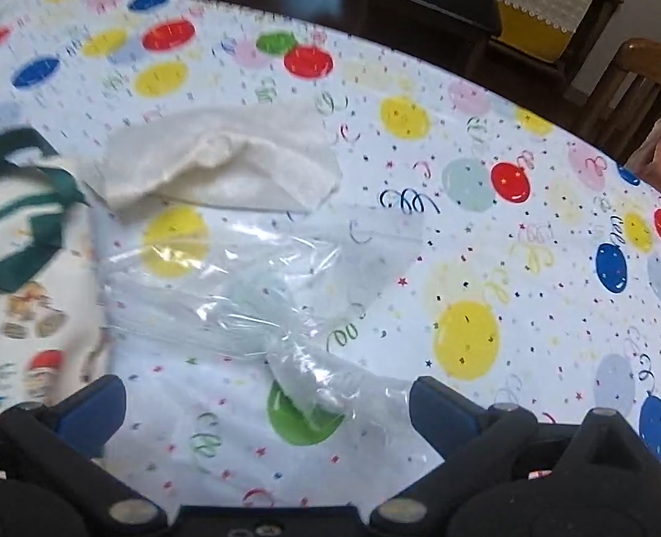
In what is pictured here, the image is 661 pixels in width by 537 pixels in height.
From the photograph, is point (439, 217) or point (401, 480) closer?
point (401, 480)

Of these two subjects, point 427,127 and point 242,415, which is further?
point 427,127

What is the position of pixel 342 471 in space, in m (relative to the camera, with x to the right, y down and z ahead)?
(0.008, 0.099, 0.209)

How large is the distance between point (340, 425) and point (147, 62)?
0.304 m

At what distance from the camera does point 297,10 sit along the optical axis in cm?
165.4

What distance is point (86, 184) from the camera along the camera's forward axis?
0.258 m

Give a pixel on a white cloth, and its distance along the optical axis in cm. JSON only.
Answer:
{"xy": [218, 162], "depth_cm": 23.8}

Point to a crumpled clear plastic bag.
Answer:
[254, 298]

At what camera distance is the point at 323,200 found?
283 millimetres

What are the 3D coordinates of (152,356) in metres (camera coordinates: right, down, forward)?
(-0.090, 0.045, 0.216)

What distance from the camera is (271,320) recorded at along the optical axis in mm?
239

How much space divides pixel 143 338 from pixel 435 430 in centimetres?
16.3

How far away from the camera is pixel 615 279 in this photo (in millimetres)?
306

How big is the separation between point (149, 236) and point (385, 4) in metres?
1.182

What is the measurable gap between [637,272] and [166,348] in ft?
1.165

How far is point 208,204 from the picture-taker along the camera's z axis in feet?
0.859

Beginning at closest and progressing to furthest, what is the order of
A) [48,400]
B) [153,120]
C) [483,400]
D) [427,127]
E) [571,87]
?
[48,400] → [483,400] → [153,120] → [427,127] → [571,87]

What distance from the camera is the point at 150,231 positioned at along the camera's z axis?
0.249 meters

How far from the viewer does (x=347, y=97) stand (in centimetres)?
33.5
